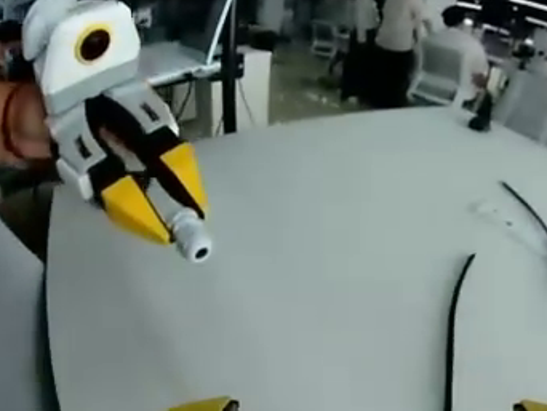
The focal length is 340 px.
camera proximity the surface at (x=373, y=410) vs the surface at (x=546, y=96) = the surface at (x=373, y=410)
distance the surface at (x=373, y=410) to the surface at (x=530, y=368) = 15.9 cm
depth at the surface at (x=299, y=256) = 36.7 cm
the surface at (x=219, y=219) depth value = 42.9 cm
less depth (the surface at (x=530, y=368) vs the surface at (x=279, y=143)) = the surface at (x=530, y=368)
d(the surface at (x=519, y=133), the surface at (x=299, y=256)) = 94.8 cm
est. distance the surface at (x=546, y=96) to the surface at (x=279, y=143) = 91.1 cm
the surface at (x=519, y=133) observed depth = 86.6 cm
